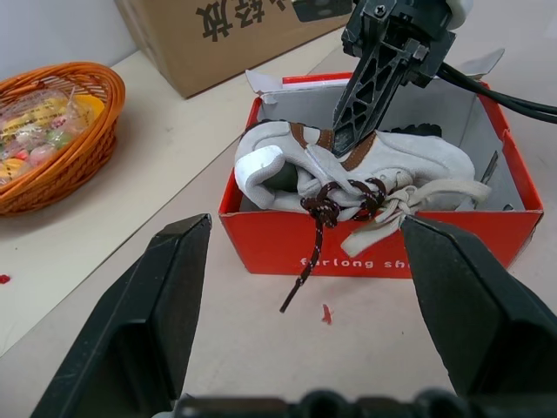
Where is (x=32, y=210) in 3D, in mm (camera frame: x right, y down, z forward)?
(-286, 1, 393)

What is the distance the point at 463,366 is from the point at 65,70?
0.583 m

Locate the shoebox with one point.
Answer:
(383, 239)

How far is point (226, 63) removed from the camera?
0.501 m

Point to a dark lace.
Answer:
(312, 262)

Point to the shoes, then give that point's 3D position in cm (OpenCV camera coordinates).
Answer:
[348, 170], at (4.3, -2.4, 21.0)

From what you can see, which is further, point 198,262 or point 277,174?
point 277,174

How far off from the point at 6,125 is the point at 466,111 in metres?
0.516

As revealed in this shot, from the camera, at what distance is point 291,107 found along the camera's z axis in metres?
0.324

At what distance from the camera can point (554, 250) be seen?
0.258 metres

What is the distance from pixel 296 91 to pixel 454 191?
0.567 ft

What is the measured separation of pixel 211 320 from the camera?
272 millimetres

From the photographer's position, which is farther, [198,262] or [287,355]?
[287,355]

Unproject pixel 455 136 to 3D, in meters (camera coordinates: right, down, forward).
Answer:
(0.153, -0.064, 0.294)

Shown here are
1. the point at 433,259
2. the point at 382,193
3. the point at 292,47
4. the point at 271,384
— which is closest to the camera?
the point at 433,259

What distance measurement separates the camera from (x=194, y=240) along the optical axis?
8.6cm

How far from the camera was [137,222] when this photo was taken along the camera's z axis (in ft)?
1.182

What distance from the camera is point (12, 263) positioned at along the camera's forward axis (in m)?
0.352

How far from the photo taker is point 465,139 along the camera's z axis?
0.933 ft

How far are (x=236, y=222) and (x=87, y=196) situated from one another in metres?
0.256
